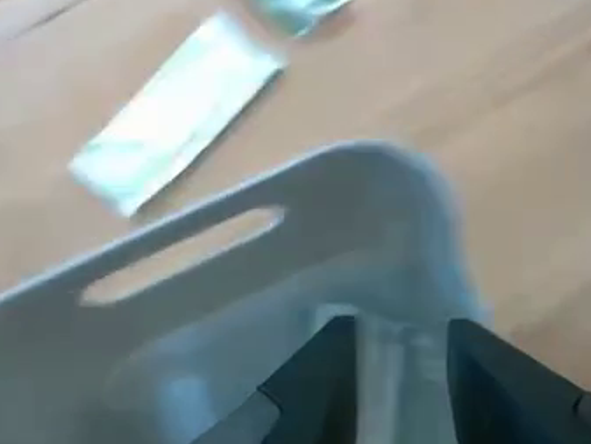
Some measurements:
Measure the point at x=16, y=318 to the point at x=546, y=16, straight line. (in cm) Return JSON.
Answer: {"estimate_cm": 22.6}
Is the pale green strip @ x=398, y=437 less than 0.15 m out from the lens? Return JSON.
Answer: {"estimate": false}
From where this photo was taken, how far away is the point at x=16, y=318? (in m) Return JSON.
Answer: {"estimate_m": 0.167}
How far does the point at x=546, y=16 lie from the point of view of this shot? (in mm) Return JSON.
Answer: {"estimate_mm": 233}
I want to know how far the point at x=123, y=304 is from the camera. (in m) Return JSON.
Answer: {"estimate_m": 0.196}
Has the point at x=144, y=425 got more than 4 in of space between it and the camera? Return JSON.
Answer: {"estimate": true}
